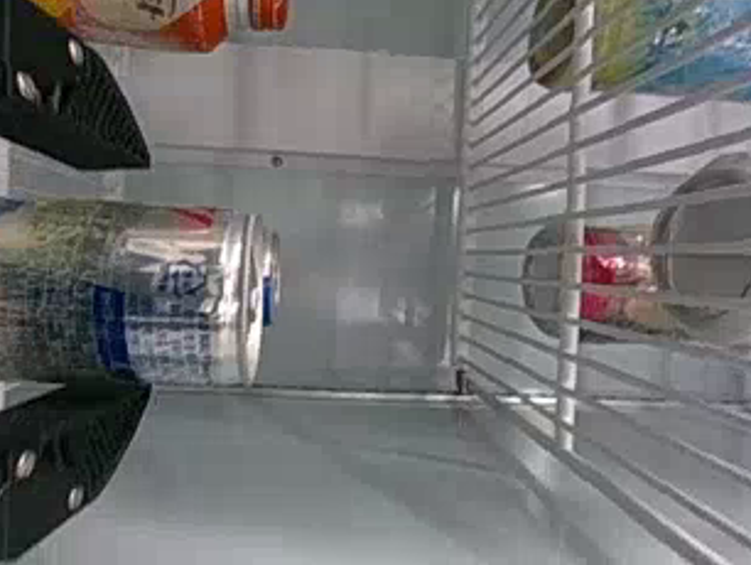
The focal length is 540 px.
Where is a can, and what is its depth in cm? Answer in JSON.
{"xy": [62, 291], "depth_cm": 13.4}
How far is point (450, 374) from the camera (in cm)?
43.0
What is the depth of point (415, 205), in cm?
43.3
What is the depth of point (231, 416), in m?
0.35
